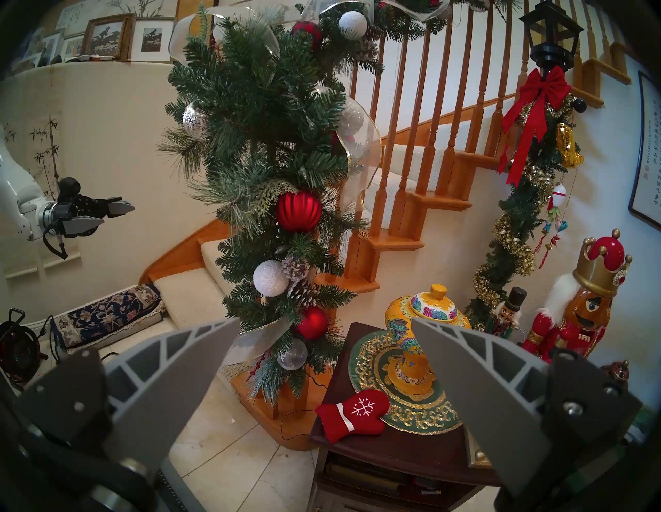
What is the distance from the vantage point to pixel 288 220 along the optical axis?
1.289 feet

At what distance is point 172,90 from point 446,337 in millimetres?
1858

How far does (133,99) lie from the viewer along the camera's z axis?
117.8cm

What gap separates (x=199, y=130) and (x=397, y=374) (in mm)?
580

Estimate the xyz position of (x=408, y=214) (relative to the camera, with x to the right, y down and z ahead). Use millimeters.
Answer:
(346, -166, 1038)

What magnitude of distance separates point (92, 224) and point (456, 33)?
4.183 feet

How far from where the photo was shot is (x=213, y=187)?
369 mm

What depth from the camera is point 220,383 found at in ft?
3.78

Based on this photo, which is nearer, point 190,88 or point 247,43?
point 247,43

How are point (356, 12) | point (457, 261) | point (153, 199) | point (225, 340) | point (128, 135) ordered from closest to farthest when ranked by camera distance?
1. point (225, 340)
2. point (356, 12)
3. point (457, 261)
4. point (128, 135)
5. point (153, 199)

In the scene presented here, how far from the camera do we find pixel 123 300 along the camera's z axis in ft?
4.62

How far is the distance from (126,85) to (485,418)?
6.050ft

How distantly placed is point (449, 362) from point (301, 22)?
0.72m

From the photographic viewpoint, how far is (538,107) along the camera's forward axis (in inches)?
26.14

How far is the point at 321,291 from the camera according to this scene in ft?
1.91

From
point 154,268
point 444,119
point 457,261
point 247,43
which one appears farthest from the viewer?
point 154,268

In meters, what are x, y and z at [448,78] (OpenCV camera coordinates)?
(0.470, -0.672, 0.862)

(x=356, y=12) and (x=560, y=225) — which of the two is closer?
(x=356, y=12)

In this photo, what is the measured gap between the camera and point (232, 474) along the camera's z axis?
2.589 feet

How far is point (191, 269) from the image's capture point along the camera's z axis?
177.5 centimetres

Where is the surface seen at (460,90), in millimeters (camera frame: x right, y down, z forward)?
(512, -620, 855)

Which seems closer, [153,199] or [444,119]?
[444,119]

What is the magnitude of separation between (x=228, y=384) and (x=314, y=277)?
829 millimetres
